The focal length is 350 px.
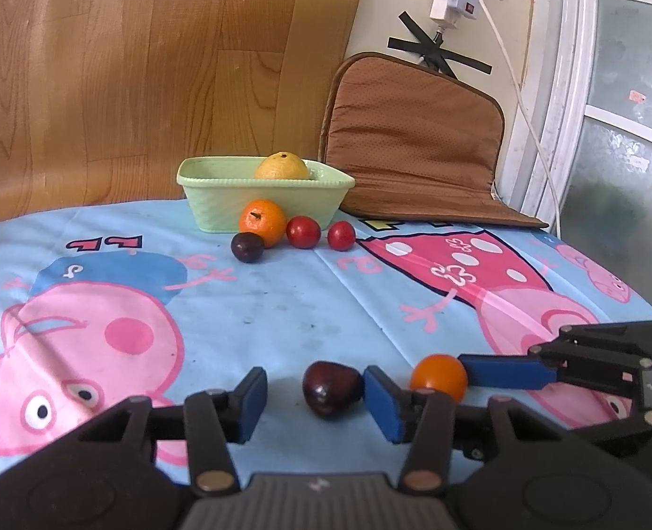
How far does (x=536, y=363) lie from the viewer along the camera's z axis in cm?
14.2

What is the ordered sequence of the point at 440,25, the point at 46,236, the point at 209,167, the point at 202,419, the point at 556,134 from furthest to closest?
the point at 556,134, the point at 440,25, the point at 209,167, the point at 46,236, the point at 202,419

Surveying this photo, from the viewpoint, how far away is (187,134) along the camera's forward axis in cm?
42.3

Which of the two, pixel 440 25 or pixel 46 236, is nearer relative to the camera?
pixel 46 236

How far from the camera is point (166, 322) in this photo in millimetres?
192

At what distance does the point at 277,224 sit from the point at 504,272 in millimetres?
223

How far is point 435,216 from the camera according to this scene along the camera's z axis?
0.409 meters

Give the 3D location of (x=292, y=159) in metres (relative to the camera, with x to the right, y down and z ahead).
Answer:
(-0.039, -0.124, 0.399)

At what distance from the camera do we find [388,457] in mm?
134

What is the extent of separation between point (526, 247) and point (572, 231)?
264 mm

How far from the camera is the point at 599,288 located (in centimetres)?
33.2

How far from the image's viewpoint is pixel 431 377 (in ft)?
0.505

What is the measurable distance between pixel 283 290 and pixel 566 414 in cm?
20.3

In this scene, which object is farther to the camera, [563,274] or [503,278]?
[563,274]

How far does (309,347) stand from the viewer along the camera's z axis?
7.55 inches

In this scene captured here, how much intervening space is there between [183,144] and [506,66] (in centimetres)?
60.3

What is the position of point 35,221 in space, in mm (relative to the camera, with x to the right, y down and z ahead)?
(-332, -59, 299)
